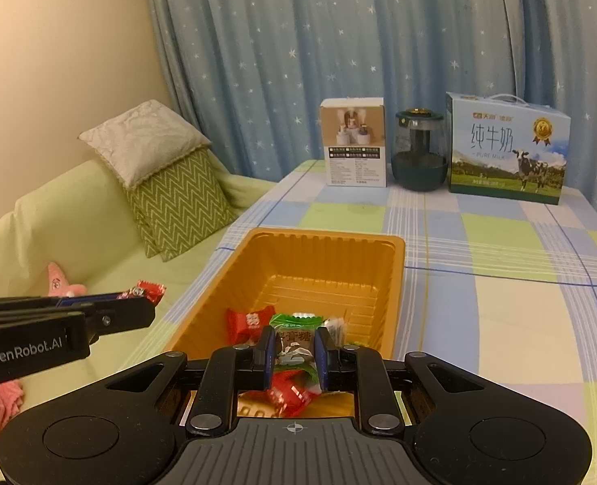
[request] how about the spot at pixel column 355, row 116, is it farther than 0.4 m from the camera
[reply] Yep
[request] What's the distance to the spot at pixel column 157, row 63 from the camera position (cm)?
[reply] 129.7 cm
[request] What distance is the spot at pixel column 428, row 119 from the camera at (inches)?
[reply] 20.9 in
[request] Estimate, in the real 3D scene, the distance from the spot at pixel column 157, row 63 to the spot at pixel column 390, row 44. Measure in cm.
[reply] 122.9 cm
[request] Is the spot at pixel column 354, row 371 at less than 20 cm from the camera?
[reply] Yep
